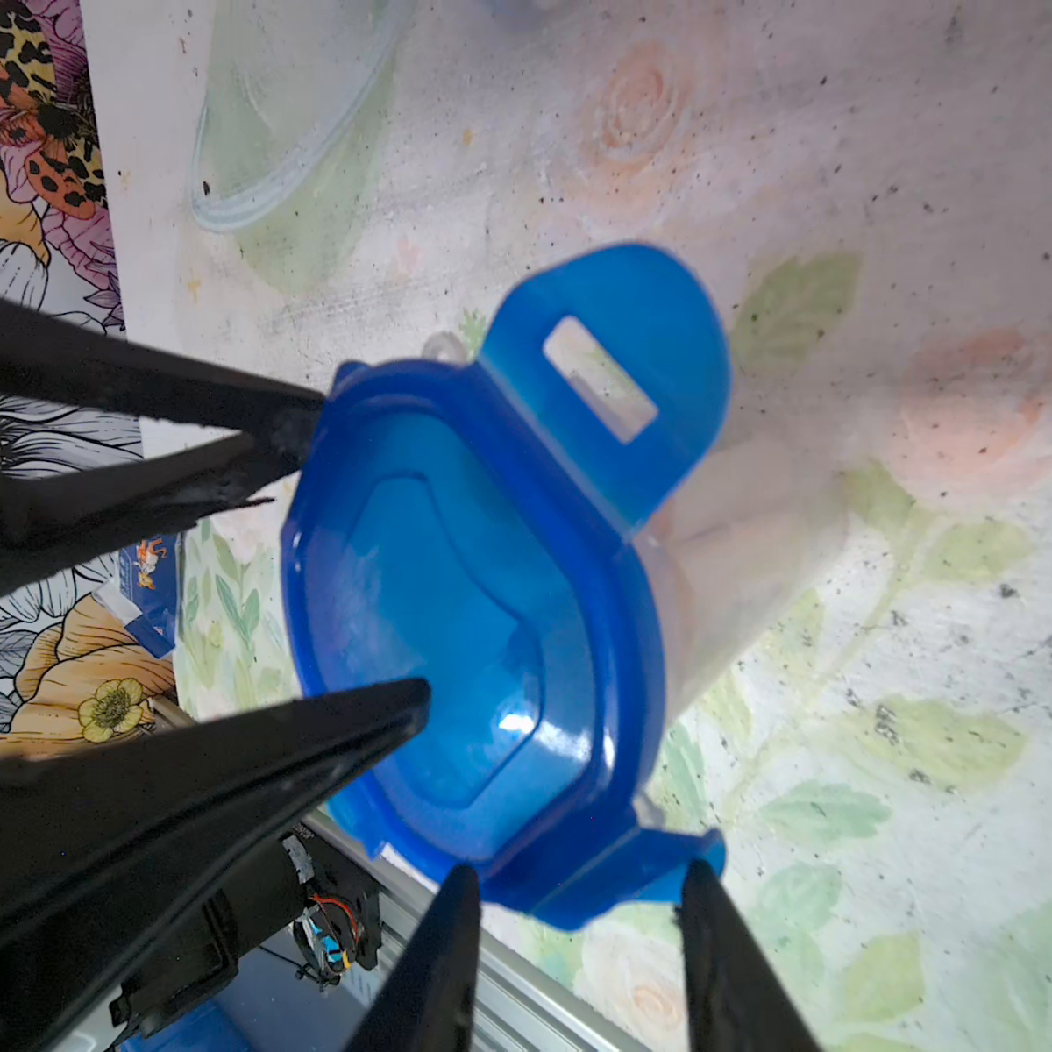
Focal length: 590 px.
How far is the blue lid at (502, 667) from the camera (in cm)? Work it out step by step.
Real size ≈ 9.5 cm
Opposite edges: (499, 903), (508, 296)
Size in the image = √((508 − 499)² + (903 − 296)²) = 607 px
Depth = focal length × real size ÷ size in the image = 590 × 9.5 ÷ 607 = 9.2 cm
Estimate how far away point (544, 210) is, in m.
0.251
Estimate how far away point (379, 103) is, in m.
0.299
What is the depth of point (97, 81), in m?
0.485
